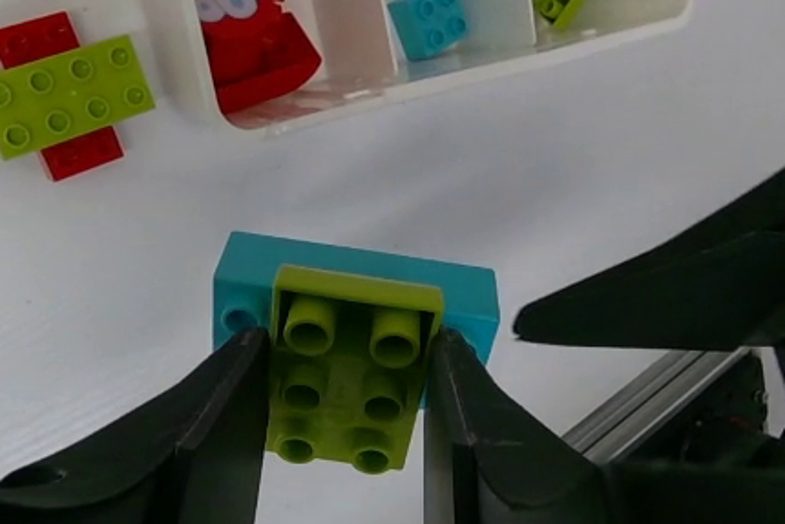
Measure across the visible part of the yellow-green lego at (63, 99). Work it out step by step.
Actual size ≈ 3.1 cm
Endpoints: (49, 57), (76, 136)
Size in pixels = √((76 − 49)² + (136 − 57)²) = 83 px
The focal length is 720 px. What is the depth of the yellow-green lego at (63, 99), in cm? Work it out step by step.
Distance from the camera = focal length × actual size ÷ size in pixels = 720 × 3.1 ÷ 83 = 26.9 cm
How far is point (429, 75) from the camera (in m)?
0.311
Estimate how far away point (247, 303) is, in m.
0.157
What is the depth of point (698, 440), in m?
0.578
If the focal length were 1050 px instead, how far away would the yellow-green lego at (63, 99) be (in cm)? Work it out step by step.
Distance from the camera = focal length × actual size ÷ size in pixels = 1050 × 3.1 ÷ 83 = 39.2 cm
